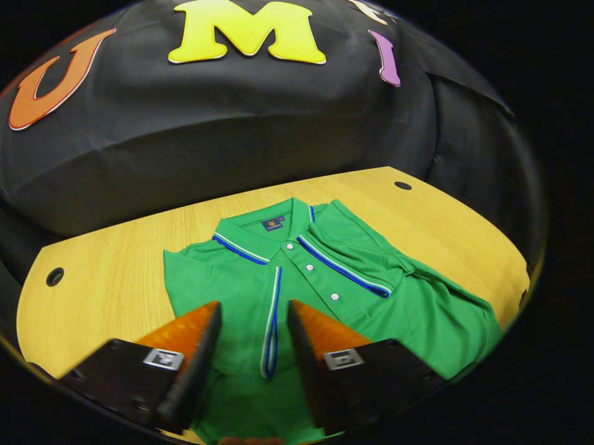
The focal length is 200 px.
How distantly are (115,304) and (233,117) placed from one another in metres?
0.384

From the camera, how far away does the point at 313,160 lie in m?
0.452

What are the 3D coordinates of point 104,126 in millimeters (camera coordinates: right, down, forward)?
(-311, -197, 173)

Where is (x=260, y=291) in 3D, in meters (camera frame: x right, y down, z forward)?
(-0.037, 0.085, 0.199)

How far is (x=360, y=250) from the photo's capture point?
246 millimetres

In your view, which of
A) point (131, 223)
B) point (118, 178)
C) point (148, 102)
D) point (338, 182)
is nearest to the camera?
point (148, 102)

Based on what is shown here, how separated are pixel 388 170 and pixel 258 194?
0.431m

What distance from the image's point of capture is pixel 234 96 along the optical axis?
0.900 ft

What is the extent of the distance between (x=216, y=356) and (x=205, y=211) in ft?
0.911

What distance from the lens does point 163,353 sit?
2.07 inches

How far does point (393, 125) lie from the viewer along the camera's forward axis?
20.43 inches

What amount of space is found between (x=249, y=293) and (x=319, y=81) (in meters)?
0.475

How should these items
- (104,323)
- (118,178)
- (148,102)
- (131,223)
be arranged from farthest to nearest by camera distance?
(131,223) → (118,178) → (148,102) → (104,323)

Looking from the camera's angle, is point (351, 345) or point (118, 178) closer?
point (351, 345)

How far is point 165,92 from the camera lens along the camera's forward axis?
0.678ft

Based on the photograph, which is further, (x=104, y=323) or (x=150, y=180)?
(x=150, y=180)

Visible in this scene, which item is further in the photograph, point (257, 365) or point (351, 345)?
point (257, 365)

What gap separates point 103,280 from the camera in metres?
0.163

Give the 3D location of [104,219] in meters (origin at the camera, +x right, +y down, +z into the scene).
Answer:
(-0.381, -0.009, 0.258)

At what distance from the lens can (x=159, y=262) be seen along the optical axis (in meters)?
0.214

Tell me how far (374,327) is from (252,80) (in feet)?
1.490

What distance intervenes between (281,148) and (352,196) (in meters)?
0.183

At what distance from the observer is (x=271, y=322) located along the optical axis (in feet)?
0.539
